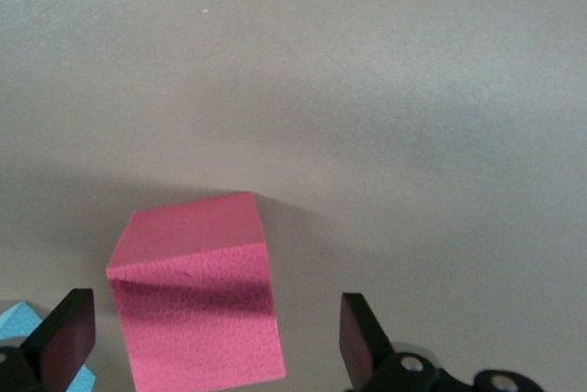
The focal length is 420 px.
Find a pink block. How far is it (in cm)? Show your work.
Pixel: (198, 313)
Endpoints: (118, 312), (271, 283)
Size in pixels = sqrt((271 - 118)**2 + (312 - 283)**2) = 156 px
Physical size ~ 5.8 cm
Depth = focal length * physical size / size in pixels = 420 * 5.8 / 156 = 15.6 cm
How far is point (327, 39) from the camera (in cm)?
19.5
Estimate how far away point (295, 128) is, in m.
0.203
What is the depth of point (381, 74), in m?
0.200
